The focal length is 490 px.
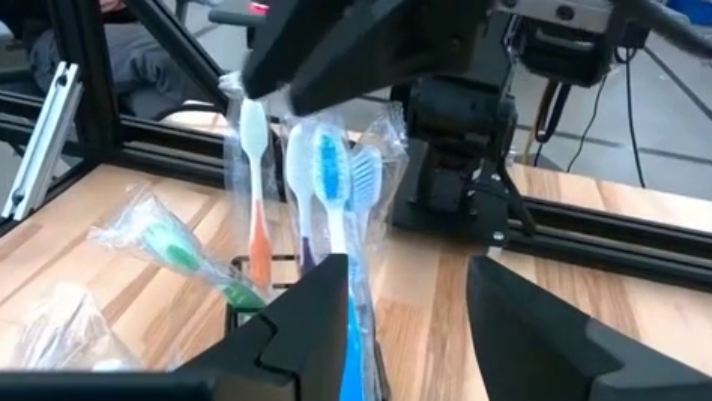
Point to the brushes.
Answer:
(337,202)

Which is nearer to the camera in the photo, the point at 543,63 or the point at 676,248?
the point at 543,63

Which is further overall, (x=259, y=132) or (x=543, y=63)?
(x=259, y=132)

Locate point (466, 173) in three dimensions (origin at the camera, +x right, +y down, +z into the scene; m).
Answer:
(0.101, -0.025, 0.442)

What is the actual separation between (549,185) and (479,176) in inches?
5.30

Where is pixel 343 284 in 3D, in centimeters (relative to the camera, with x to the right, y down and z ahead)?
(-0.2, 1.5, 9.0)

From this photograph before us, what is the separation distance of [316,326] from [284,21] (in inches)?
4.71

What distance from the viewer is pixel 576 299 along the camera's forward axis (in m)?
0.42

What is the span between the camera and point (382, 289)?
1.333 feet

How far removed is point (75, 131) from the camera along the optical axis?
1.623ft

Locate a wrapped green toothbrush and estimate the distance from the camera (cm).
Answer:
(159, 244), 17.4 cm

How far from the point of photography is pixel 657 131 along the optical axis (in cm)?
287.4

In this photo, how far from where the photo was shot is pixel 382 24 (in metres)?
0.16

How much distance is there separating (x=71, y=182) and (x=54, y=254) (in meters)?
0.11

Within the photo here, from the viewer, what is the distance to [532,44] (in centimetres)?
19.4

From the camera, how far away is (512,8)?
0.576 ft

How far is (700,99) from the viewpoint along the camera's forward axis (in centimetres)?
341.9

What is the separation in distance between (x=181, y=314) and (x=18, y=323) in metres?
0.11

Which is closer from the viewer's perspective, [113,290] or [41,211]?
[113,290]
